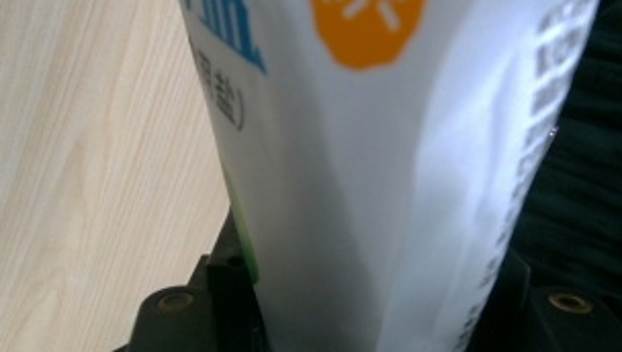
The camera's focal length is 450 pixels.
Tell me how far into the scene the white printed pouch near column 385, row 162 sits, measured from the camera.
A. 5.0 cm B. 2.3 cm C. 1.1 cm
A.
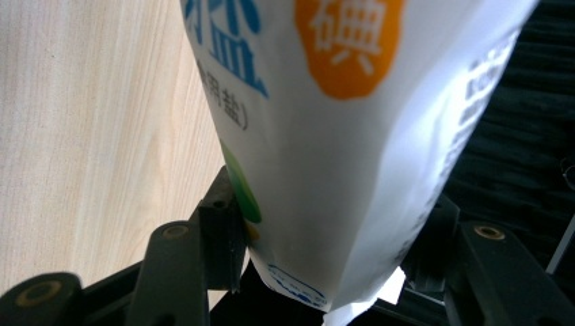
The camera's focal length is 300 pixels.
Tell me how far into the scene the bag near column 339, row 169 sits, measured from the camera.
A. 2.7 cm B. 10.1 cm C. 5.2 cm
C.
